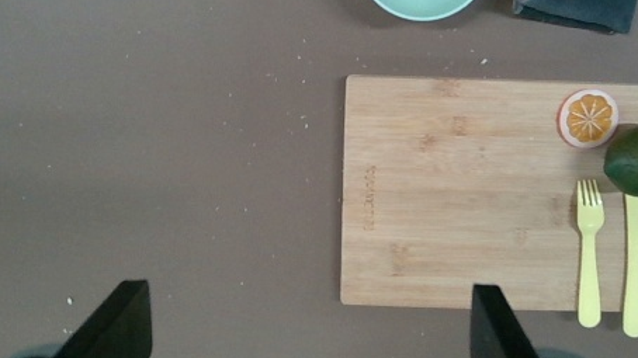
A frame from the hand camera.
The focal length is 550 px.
Input: how wide would u say the orange slice @ 588,117 is
In inches, please.
Output: 2.2 inches
